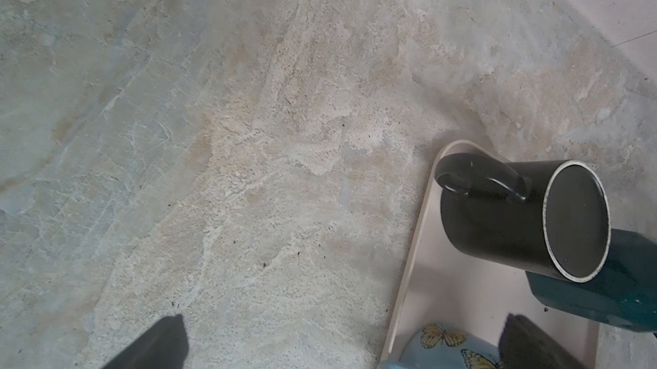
Which image half, left or right, should the arm drop a lid in so it is on the other side from the black mug?
A: left B: right
Answer: A
If the image is split into two equal columns numbered 0 and 1 from the right, which holds the handle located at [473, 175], column 1 or column 0?
A: column 0 B: column 1
Answer: A
If a tag for the gripper must sit beside it facing away from the black mug, should it go on the gripper's left or right side?
A: left B: right
Answer: A
